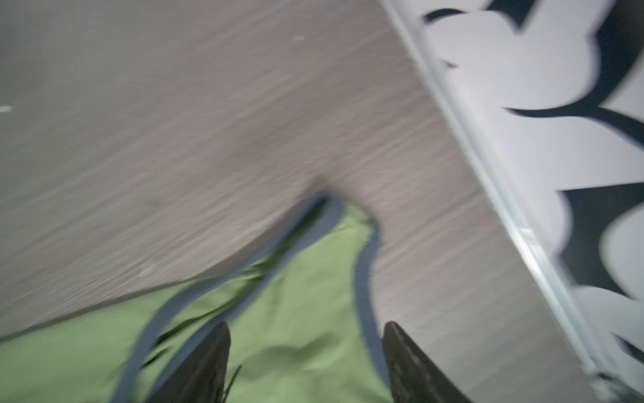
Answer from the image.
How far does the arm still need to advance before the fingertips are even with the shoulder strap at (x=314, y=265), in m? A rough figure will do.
Around 0.11 metres forward.
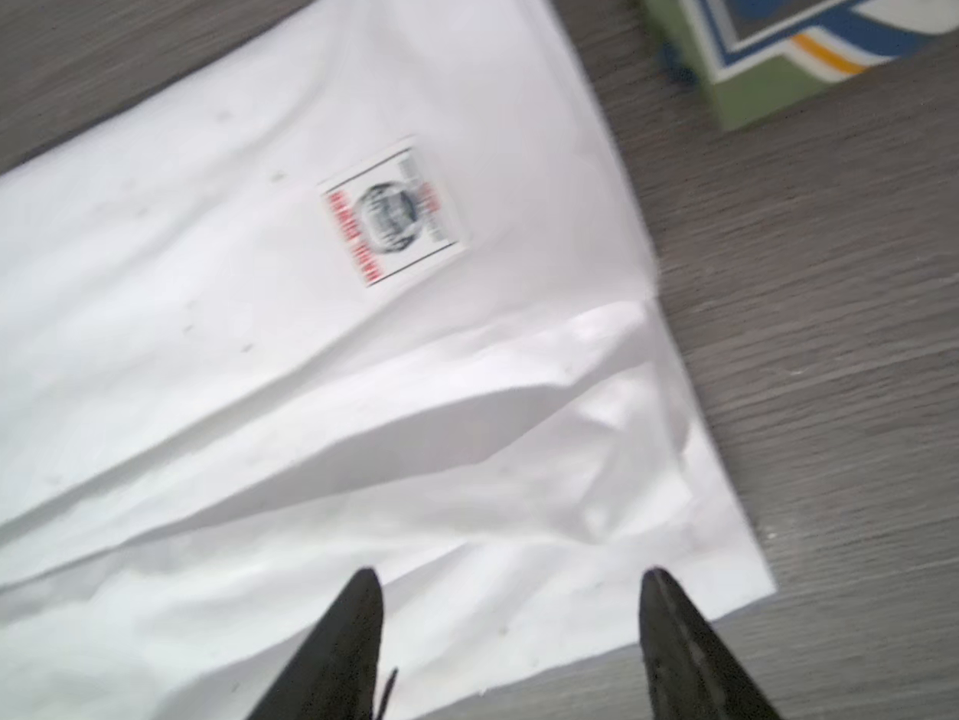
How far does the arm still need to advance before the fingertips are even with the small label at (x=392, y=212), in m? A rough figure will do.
Around 0.11 metres forward.
